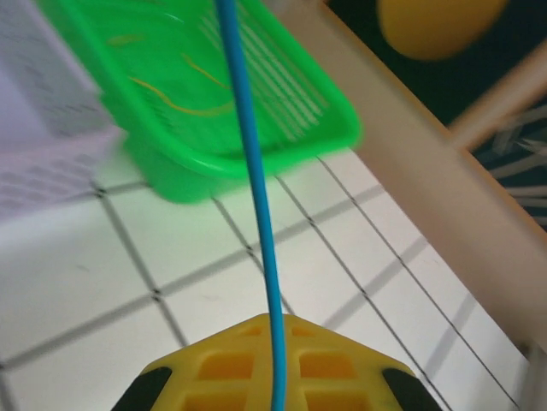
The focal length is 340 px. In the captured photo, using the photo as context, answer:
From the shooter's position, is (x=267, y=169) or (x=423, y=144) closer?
(x=267, y=169)

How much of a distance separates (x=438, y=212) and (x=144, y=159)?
17.85 inches

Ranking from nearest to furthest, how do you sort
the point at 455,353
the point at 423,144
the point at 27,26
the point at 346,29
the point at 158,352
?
1. the point at 158,352
2. the point at 27,26
3. the point at 455,353
4. the point at 423,144
5. the point at 346,29

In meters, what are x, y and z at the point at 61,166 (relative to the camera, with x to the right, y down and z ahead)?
(-0.137, -0.027, 0.219)

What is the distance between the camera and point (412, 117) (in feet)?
1.749

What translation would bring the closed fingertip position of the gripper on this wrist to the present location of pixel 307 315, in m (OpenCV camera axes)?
(0.032, 0.067, 0.222)

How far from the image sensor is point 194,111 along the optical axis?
39.4 centimetres

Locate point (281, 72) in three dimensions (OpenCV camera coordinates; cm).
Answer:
(1.3, -17.4, 43.5)

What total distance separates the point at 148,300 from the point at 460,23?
1.714 ft

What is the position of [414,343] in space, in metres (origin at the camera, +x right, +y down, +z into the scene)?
(0.156, 0.148, 0.365)

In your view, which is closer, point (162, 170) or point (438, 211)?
point (162, 170)

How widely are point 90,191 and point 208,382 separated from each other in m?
0.263

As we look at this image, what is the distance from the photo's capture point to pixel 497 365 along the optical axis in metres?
0.414

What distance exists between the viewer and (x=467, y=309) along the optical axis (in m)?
0.452

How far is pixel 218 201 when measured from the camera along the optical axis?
0.343m

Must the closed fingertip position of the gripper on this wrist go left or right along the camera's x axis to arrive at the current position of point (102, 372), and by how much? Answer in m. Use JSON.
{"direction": "left", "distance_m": 0.108}

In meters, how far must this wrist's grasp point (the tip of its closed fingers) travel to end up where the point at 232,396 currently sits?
0.036

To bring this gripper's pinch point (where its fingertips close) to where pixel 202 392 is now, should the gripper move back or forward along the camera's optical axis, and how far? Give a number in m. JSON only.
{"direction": "back", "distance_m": 0.035}

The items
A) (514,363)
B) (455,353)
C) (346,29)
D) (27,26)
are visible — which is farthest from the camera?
(346,29)

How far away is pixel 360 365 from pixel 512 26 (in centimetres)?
53.2

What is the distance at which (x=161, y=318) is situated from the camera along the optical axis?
0.249 metres

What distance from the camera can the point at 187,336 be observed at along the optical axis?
25.1 cm

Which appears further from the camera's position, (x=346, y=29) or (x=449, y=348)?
(x=346, y=29)

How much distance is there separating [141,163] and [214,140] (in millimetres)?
110

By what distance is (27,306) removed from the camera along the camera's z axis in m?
0.212

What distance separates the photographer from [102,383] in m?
0.209

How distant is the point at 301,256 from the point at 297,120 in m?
0.180
